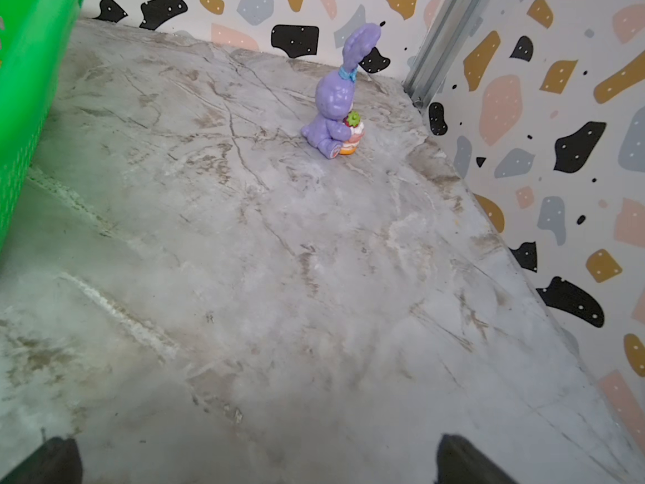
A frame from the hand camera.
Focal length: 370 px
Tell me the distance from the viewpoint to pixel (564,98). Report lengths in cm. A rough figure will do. 36 centimeters.
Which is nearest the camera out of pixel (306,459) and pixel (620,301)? Pixel (306,459).
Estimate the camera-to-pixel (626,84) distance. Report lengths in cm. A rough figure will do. 32 centimeters.
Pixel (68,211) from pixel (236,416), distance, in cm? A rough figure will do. 14 centimeters.
